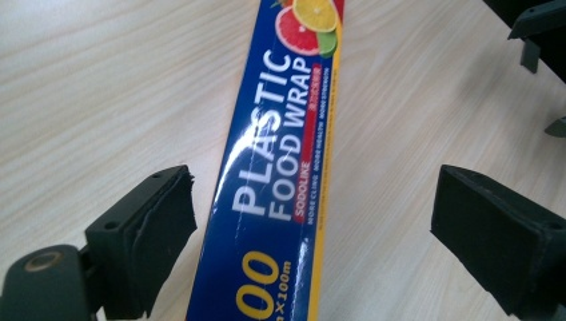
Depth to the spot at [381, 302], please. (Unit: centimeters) 18.1
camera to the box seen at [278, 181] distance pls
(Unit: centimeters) 16.7
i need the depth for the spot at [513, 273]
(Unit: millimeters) 67
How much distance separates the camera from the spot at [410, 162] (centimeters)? 22.4
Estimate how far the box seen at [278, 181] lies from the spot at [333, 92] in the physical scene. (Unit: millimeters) 76
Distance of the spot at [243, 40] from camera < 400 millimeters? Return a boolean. True
